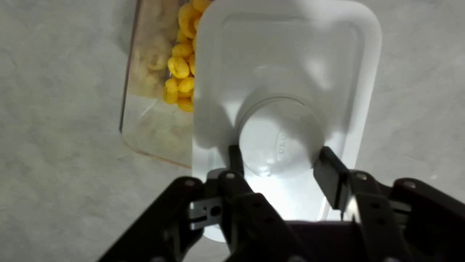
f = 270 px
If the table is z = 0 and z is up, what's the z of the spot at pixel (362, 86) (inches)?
approx. 8.3 inches
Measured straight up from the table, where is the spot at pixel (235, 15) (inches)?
approx. 8.6 inches
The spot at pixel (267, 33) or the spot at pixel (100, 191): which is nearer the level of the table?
the spot at pixel (100, 191)
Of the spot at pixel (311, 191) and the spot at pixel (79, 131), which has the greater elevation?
the spot at pixel (311, 191)
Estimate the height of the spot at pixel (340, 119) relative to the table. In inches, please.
approx. 8.4 inches
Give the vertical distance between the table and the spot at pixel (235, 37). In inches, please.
approx. 8.5 inches
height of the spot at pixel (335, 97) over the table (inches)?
approx. 8.3 inches
